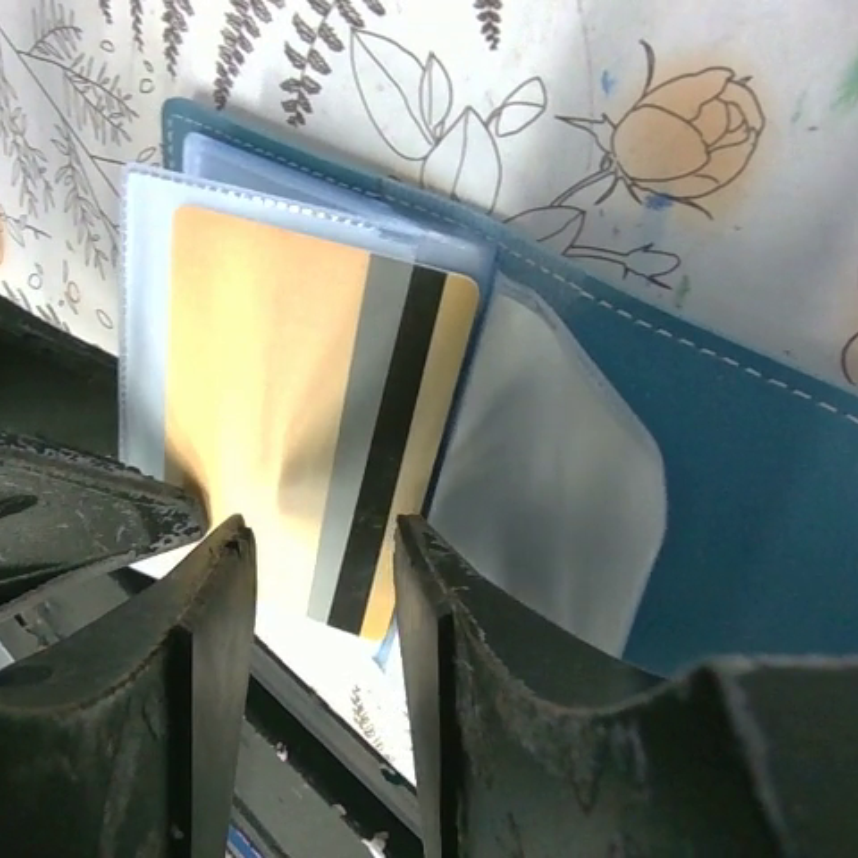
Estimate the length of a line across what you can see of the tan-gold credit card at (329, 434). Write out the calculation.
True span ~ 5.5 cm
Edge pixels: (164, 391), (435, 462)
Span in the image = sqrt((435 - 164)**2 + (462 - 391)**2) = 280 px
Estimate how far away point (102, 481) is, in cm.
14.9
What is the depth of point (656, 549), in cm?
11.7
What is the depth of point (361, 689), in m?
0.190
